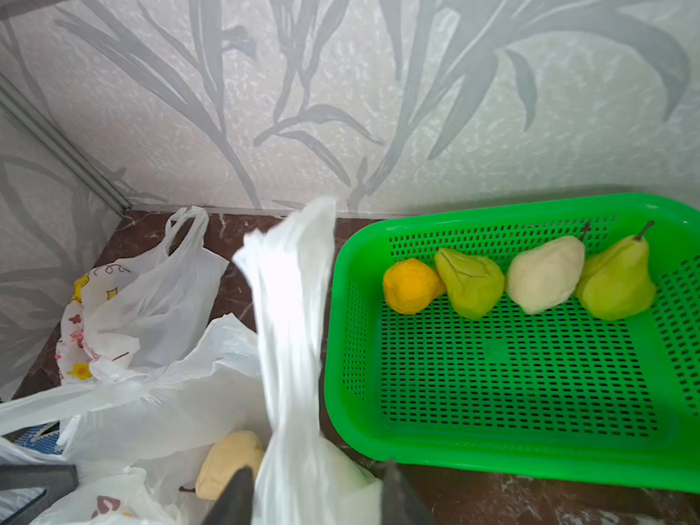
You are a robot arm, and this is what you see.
Question: Is the green pear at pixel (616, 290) past the 91 centimetres mark from the gripper's fingertips when measured in a straight line?
Answer: No.

Question: If we want the gripper closer to the basket at pixel (652, 400), do we nudge it right or left?
Answer: Right.

Question: moving the gripper 8 centimetres forward: do the fingertips end up past the basket at pixel (652, 400)?
Answer: No.

